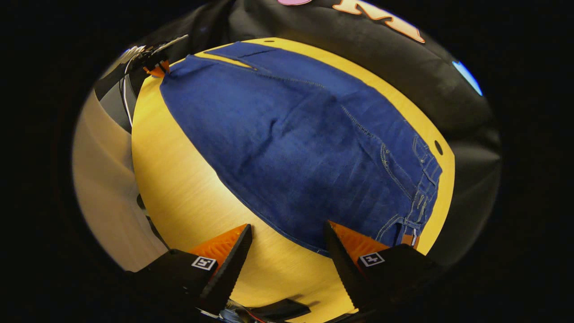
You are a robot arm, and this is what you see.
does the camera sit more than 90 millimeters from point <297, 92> Yes.
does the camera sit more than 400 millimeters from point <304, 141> No.
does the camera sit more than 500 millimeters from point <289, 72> No.
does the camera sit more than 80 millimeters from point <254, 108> Yes.
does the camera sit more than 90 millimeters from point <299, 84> Yes.
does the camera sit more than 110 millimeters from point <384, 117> Yes.
